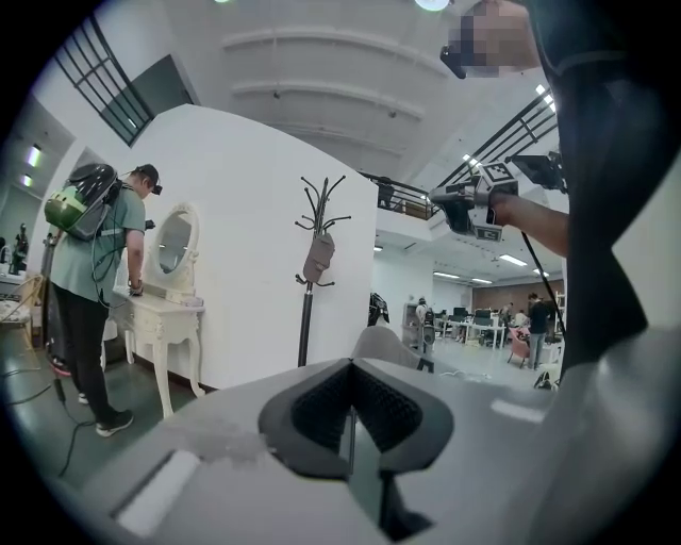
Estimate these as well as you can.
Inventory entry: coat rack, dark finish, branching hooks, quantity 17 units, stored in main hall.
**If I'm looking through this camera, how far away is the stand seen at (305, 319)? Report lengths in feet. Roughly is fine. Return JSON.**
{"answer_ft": 3}

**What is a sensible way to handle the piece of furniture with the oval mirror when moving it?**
Lift it upright, supporting the mirror

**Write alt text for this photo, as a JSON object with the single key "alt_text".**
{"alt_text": "Fisheye view past a dark gripper of a large indoor workspace, with a person wearing a backpack at a white dressing table and a coat rack by a white wall."}

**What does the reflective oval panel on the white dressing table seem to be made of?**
It seems to be made of mirrored glass.

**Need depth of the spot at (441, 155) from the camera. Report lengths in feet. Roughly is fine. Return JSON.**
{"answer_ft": 12}

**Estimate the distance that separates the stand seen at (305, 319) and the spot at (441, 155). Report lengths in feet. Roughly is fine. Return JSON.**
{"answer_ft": 18}

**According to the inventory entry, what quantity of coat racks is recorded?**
17 units

